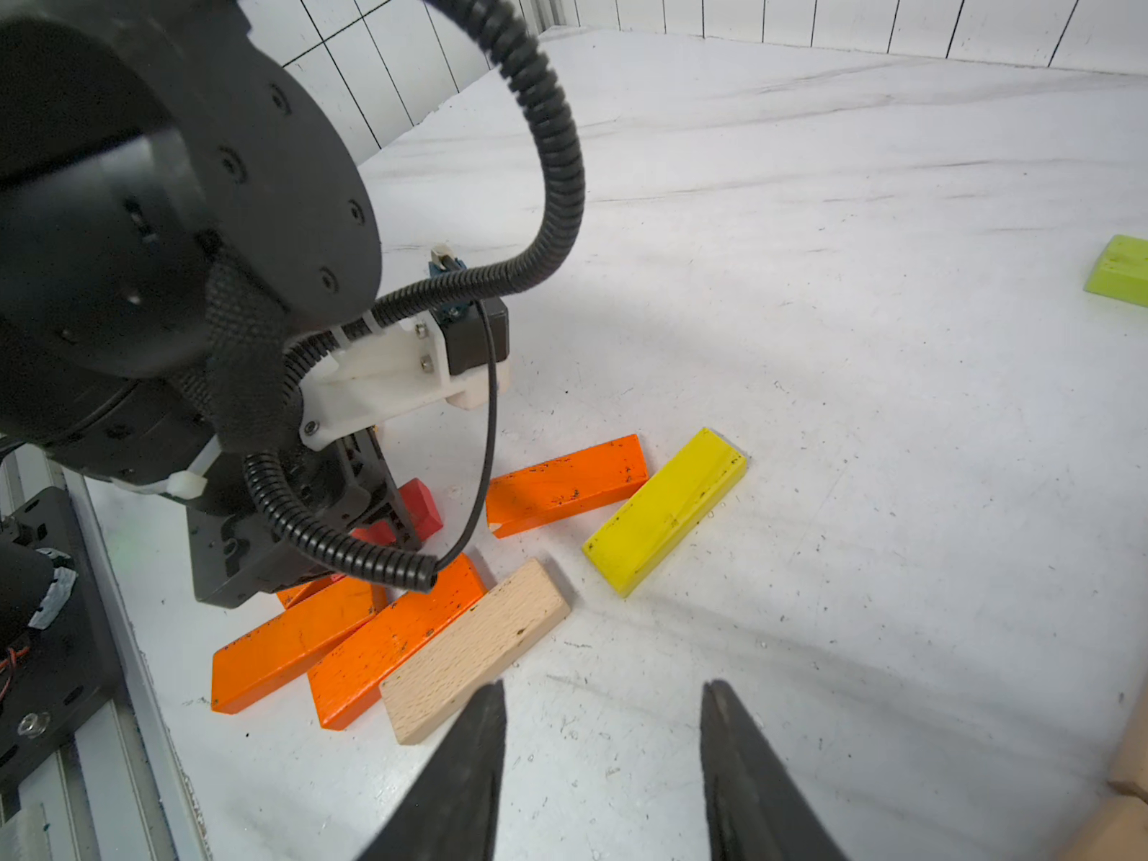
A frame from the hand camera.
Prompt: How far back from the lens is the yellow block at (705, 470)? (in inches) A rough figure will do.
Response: 10

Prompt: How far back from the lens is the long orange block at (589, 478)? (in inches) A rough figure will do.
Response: 10

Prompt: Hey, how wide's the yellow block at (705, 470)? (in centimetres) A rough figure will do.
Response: 3

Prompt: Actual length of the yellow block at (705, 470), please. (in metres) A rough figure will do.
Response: 0.09

